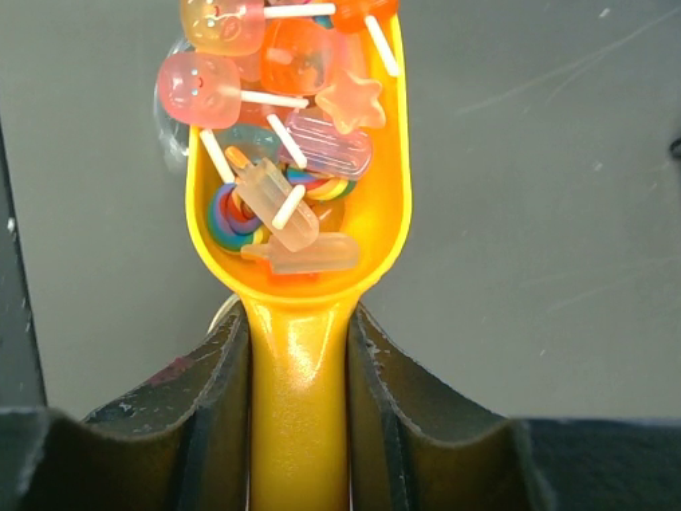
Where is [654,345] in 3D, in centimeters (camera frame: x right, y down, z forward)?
(23.1, 6.6, 39.6)

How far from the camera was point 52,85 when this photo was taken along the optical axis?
261 millimetres

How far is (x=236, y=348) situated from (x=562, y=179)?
0.33 m

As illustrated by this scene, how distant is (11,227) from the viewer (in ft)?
0.83

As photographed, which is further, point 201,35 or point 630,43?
point 630,43

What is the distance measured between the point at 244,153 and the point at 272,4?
42 millimetres

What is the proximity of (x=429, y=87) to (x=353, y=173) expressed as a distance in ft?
0.71

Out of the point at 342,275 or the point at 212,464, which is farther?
the point at 342,275

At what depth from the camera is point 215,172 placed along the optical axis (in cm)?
14.3

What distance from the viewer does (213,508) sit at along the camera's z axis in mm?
69

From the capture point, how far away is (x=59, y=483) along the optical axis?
0.03 meters

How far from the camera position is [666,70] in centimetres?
40.6

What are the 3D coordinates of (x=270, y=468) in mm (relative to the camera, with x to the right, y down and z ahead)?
(-16, 48, 118)

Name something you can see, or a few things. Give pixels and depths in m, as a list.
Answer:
- scoop (376, 236): 0.142 m

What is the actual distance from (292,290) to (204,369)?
0.04 meters

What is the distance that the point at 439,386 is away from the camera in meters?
0.09

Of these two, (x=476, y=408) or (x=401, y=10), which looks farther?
(x=401, y=10)

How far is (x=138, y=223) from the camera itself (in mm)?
275
